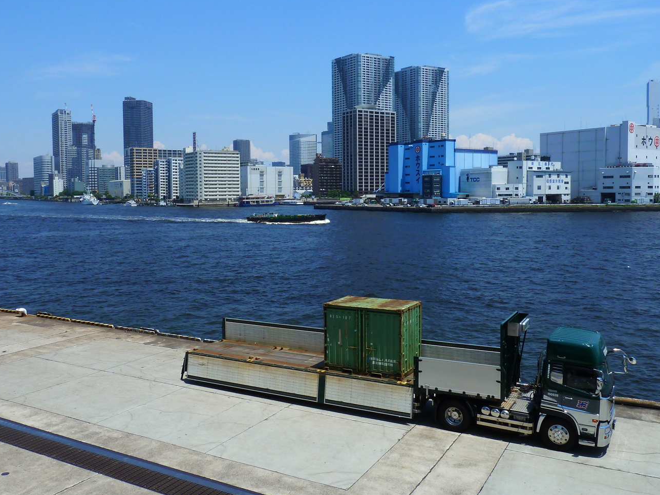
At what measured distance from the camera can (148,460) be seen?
11.7 metres

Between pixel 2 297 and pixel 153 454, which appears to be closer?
pixel 153 454

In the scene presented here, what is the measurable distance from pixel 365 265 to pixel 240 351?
148 ft

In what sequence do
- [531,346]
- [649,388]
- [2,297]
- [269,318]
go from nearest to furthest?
[649,388] < [531,346] < [269,318] < [2,297]

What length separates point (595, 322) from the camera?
3551cm

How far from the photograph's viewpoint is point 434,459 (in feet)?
38.5

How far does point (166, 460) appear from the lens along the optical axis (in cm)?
1166

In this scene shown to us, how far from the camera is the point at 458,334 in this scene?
3273cm

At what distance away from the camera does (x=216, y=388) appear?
1618 centimetres

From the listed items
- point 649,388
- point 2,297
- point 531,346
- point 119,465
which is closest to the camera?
point 119,465

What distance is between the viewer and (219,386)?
639 inches

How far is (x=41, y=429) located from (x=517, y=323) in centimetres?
1166

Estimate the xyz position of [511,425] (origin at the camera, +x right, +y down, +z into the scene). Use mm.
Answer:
(4047, 3980, 12542)

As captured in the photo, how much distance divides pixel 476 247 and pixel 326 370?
68.5 metres

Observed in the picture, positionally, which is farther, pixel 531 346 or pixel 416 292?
pixel 416 292

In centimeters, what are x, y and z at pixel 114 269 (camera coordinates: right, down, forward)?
(-2286, 235, 5825)

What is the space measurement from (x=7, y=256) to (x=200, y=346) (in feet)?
199

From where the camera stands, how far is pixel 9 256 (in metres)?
68.9

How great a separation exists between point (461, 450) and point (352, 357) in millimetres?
3672

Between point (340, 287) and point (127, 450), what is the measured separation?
36454 mm

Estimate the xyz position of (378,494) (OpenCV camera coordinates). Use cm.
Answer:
(89, 455, 1036)

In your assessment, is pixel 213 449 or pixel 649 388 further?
pixel 649 388

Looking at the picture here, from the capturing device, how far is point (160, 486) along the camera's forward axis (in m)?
10.6
